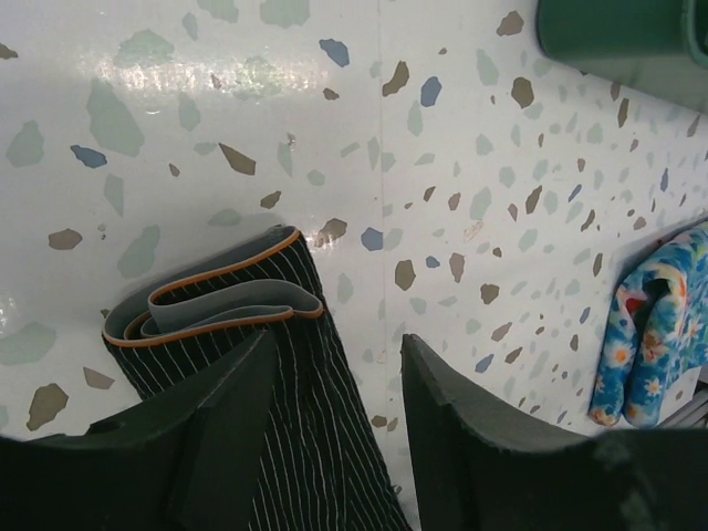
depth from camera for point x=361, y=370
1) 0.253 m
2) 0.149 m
1

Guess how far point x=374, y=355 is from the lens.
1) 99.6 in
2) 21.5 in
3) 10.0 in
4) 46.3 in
3

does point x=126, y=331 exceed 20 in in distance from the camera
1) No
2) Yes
1

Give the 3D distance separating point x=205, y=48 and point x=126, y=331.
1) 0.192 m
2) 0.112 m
2

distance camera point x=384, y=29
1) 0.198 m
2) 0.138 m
1

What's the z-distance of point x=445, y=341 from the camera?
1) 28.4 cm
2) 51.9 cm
1

